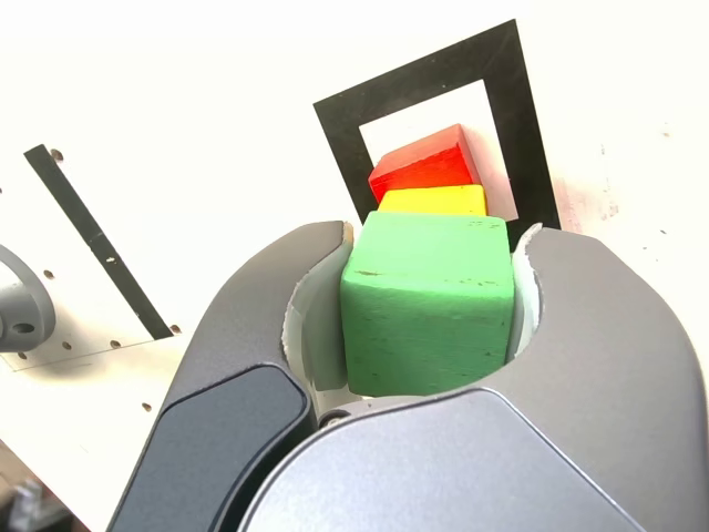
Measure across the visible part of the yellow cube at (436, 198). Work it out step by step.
True size ≈ 4.0 cm
Edge pixels: (385, 197), (486, 200)
Apparent size = √((486 − 385)² + (200 − 197)²) = 101 px
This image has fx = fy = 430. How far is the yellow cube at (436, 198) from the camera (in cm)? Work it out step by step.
Distance from the camera = focal length × true size / apparent size = 430 × 4.0 / 101 = 17.0 cm
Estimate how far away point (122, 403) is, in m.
0.375
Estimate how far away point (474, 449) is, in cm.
5.4
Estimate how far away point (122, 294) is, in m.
0.309
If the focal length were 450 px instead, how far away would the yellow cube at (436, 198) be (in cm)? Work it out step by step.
Distance from the camera = focal length × true size / apparent size = 450 × 4.0 / 101 = 17.8 cm
